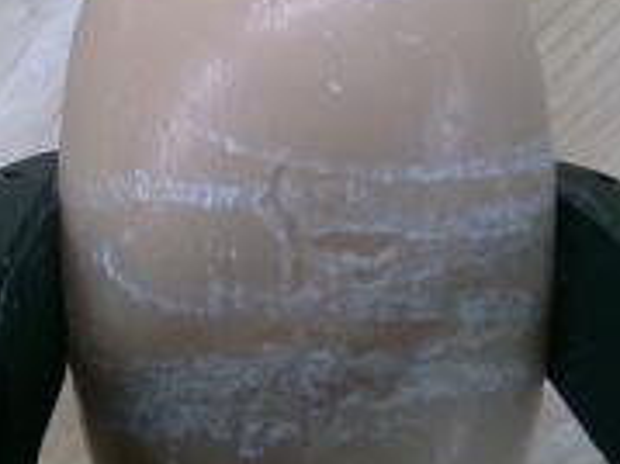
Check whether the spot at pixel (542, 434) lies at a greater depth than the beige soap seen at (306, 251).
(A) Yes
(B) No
(A) Yes
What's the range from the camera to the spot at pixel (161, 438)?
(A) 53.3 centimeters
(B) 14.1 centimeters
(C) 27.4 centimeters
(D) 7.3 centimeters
(D) 7.3 centimeters
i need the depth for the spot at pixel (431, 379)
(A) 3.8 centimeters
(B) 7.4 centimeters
(B) 7.4 centimeters
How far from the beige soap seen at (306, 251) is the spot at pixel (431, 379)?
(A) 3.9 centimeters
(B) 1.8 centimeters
(B) 1.8 centimeters
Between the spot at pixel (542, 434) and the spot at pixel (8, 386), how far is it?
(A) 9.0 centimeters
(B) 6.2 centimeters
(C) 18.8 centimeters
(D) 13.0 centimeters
(D) 13.0 centimeters
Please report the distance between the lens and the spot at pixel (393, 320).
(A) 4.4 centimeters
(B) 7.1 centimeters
(B) 7.1 centimeters
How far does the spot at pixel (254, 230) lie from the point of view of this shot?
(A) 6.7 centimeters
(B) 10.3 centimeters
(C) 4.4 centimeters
(A) 6.7 centimeters
